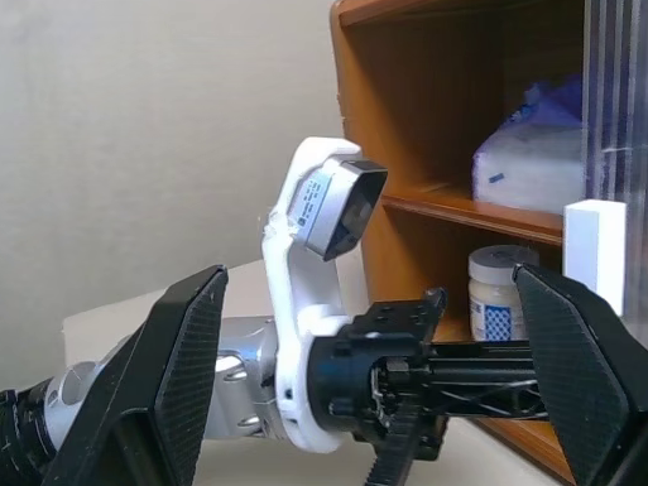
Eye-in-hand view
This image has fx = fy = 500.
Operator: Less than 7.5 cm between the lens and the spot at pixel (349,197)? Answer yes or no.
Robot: no
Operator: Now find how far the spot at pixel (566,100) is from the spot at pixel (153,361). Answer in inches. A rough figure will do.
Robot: Estimated: 12 in.
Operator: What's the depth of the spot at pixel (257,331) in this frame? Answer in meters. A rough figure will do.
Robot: Its depth is about 0.22 m.
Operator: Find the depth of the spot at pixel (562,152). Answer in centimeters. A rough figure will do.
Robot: It's roughly 28 cm from the lens.
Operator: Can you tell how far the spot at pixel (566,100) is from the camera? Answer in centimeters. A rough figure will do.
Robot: Estimated at 30 cm.
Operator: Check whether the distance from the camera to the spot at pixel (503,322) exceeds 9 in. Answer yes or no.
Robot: yes
